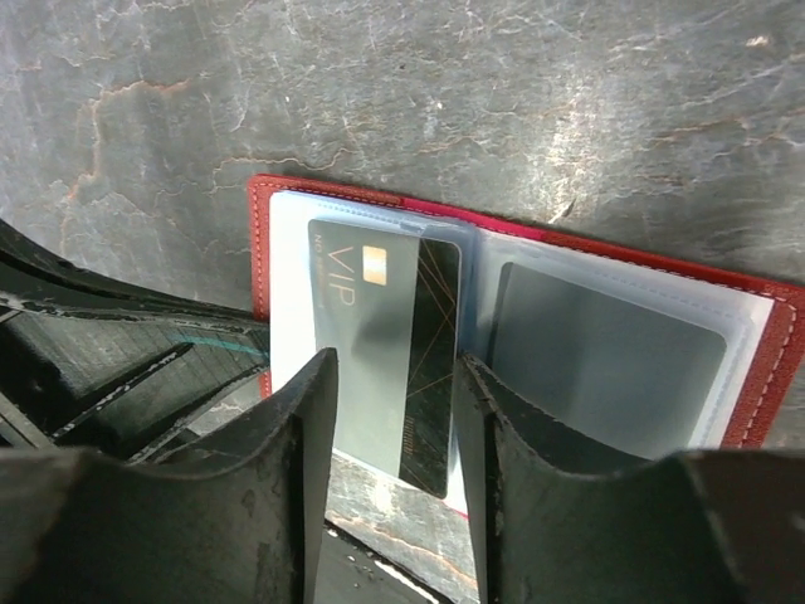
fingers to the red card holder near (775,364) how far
Around 0.094 m to the red card holder near (775,364).
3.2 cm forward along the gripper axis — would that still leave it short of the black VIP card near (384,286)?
No.
